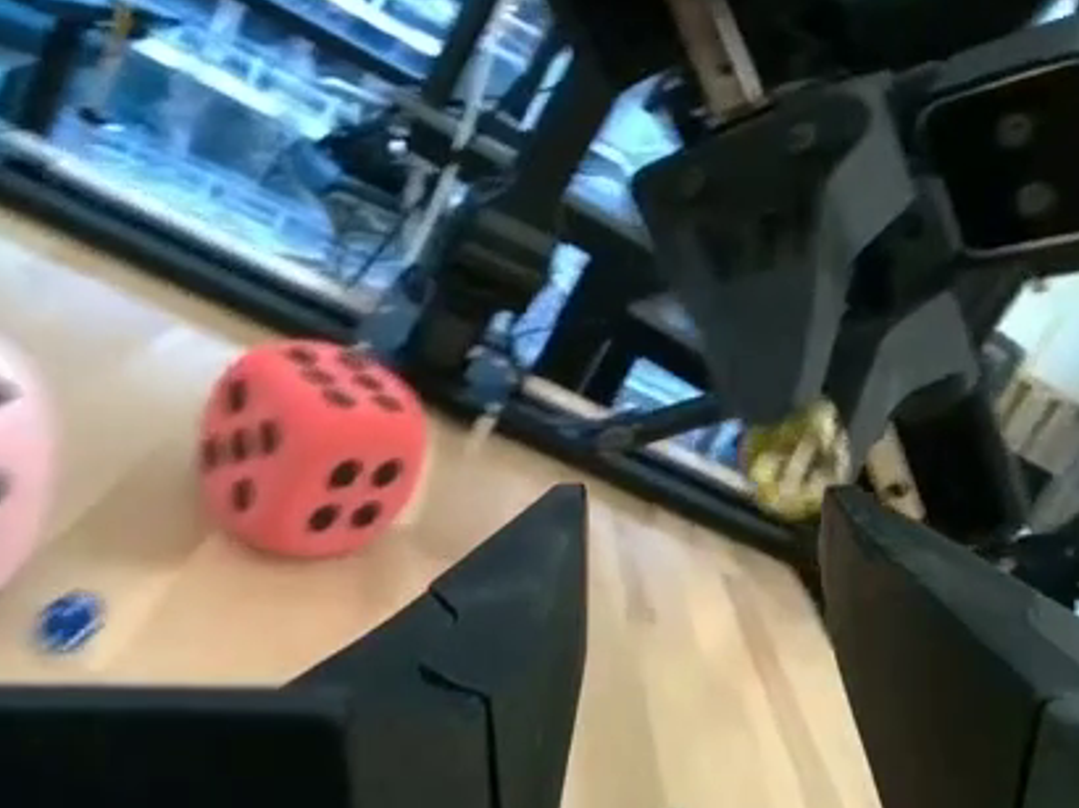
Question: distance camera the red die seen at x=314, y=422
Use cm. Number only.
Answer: 36.9

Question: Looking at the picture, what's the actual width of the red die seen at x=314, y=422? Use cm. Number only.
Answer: 11.0

